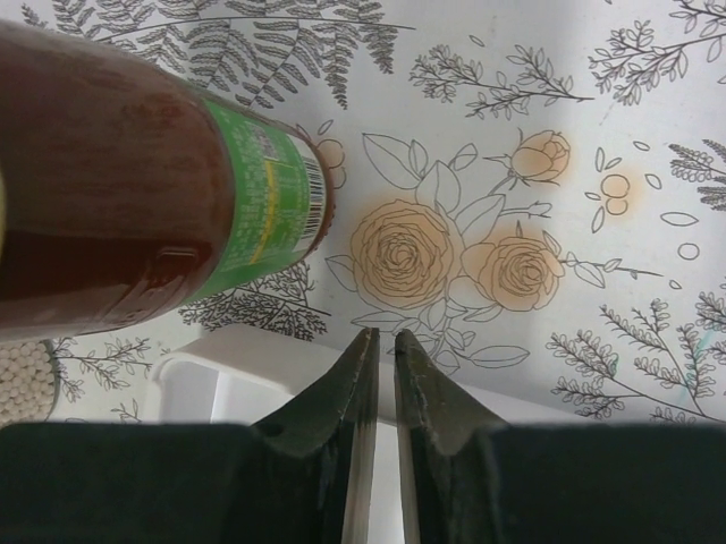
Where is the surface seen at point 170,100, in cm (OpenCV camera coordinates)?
(-3.6, -3.2, 9.3)

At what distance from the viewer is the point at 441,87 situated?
0.16 m

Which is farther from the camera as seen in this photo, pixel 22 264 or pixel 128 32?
pixel 128 32

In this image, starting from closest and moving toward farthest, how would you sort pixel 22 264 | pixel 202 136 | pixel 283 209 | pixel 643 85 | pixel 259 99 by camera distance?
pixel 22 264
pixel 202 136
pixel 283 209
pixel 643 85
pixel 259 99

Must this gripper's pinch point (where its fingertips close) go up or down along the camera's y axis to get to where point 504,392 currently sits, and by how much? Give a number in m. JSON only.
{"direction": "down", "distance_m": 0.023}

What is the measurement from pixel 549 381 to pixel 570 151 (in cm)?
7.9

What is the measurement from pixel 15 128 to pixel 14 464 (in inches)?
1.95

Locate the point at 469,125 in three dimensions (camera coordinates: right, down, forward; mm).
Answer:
(36, -49, 164)

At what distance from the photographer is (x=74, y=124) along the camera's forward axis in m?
0.07

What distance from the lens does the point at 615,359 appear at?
0.16m

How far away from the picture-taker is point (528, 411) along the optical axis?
0.17m

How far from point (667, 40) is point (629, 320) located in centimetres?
9.0

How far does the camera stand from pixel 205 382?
0.20m

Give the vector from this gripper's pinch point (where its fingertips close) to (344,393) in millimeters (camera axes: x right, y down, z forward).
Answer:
(-11, 3, -55)

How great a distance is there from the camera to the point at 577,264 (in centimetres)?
16.3

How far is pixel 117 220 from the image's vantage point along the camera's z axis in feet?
0.26

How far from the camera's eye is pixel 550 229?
0.16 meters

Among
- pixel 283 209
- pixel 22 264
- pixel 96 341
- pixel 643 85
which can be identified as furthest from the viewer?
pixel 96 341

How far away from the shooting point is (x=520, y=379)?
172 mm

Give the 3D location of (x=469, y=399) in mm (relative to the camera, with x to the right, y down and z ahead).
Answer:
(20, 24, 89)

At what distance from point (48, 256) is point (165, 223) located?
0.02 meters

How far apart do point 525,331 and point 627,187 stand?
0.06 meters

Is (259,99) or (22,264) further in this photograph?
(259,99)

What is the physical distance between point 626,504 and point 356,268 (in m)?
0.15

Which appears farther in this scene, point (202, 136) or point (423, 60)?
point (423, 60)

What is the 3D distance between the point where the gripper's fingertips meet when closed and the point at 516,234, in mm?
59

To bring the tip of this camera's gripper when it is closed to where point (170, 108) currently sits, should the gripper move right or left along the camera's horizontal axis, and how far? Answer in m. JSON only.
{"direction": "left", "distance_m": 0.042}
